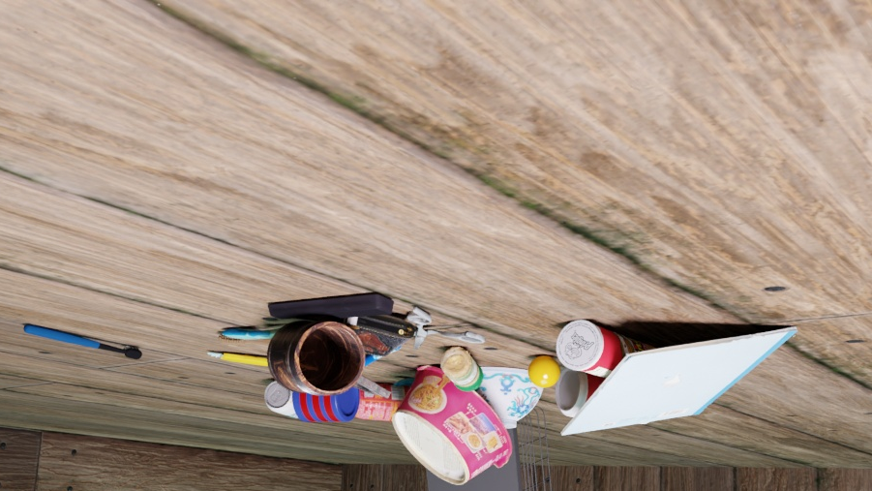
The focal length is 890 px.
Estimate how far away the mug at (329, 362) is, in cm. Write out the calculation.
Edge pixels: (266, 357), (365, 357)
True size across the line of sight ≈ 10.4 cm
Apparent size = 365 - 266 = 99 px
Distance = focal length × true size / apparent size = 890 × 10.4 / 99 = 93.5 cm
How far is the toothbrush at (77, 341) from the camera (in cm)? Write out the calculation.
Edge pixels: (23, 326), (142, 354)
True size across the line of sight ≈ 16.0 cm
Apparent size = √((142 - 23)² + (354 - 326)²) = 122 px
Distance = focal length × true size / apparent size = 890 × 16.0 / 122 = 116.7 cm
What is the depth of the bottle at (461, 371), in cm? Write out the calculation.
Edge pixels: (445, 351), (479, 386)
True size across the line of sight ≈ 6.3 cm
Apparent size = √((479 - 445)² + (386 - 351)²) = 49 px
Distance = focal length × true size / apparent size = 890 × 6.3 / 49 = 114.4 cm
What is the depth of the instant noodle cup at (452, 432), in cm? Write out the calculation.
Edge pixels: (416, 370), (508, 461)
True size across the line of sight ≈ 18.1 cm
Apparent size = √((508 - 416)² + (461 - 370)²) = 129 px
Distance = focal length × true size / apparent size = 890 × 18.1 / 129 = 124.9 cm
